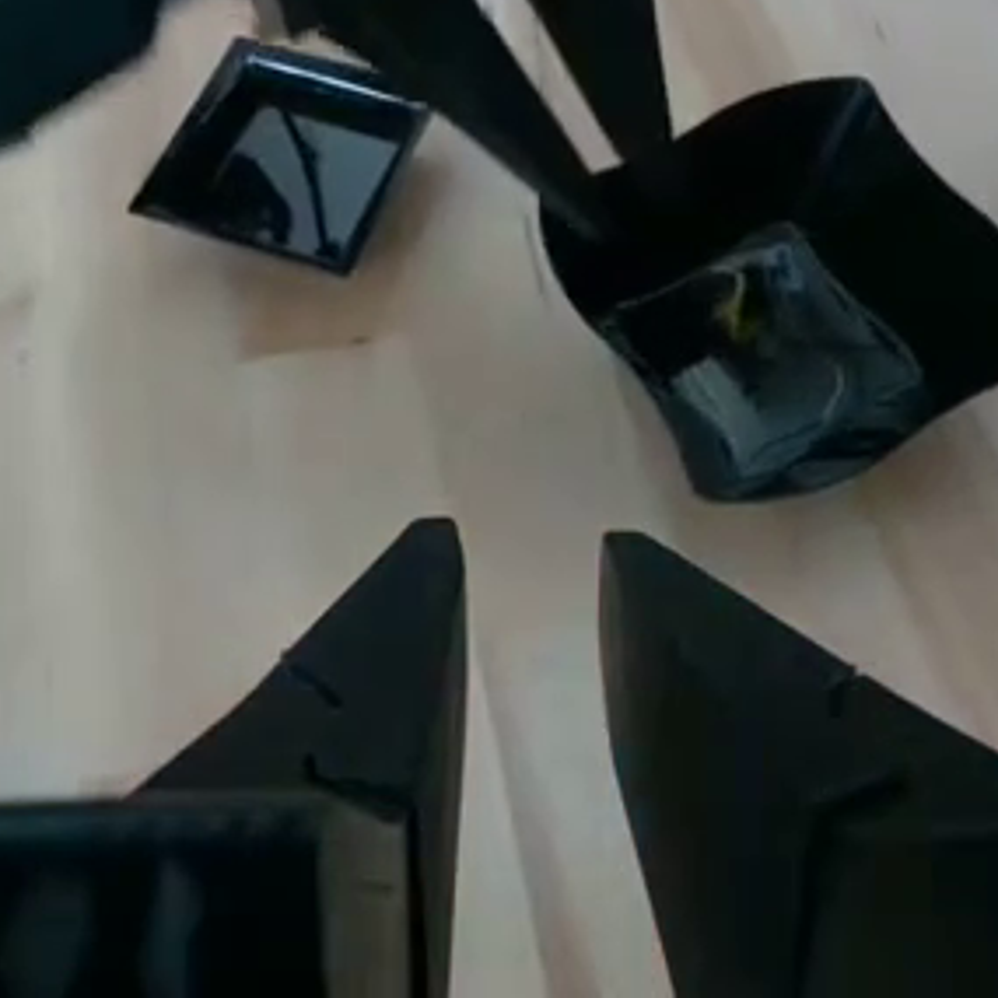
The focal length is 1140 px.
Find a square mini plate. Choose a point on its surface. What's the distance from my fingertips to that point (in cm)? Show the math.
Where the fingertips would meet: pixel (542, 577), depth ≈ 11.0 cm
Square mini plate: pixel (299, 134), depth ≈ 29.8 cm
Ahead = object depth − fingertip depth = 29.8 − 11.0 = 18.8 cm
Right of the fingertips ≈ -4.6 cm
Down from the fingertips ≈ -8.3 cm
Distance = √(ahead² + right² + down²) = √(18.8² + (-4.6)² + (-8.3)²) = 21.1 cm
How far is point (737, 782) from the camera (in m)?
0.069
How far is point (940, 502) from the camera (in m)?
0.246
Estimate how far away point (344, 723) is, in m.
0.067
